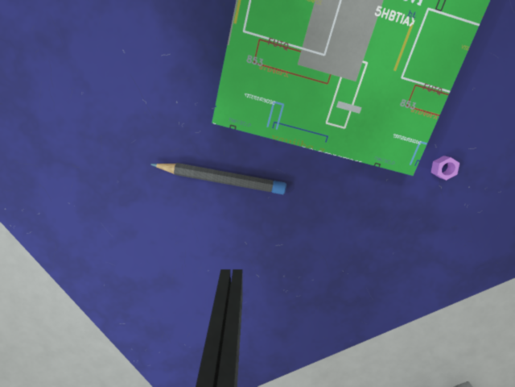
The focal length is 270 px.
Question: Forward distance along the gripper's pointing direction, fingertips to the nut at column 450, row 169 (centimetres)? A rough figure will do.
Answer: 10

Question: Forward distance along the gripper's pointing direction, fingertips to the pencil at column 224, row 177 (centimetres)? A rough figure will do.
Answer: 10

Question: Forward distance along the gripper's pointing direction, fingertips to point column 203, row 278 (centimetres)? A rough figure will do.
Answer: 11

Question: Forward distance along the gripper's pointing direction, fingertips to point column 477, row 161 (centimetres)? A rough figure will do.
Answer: 10

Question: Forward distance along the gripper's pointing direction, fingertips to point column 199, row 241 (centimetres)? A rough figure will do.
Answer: 11

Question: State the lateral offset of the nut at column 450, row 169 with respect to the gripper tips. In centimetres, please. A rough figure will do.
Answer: right by 17

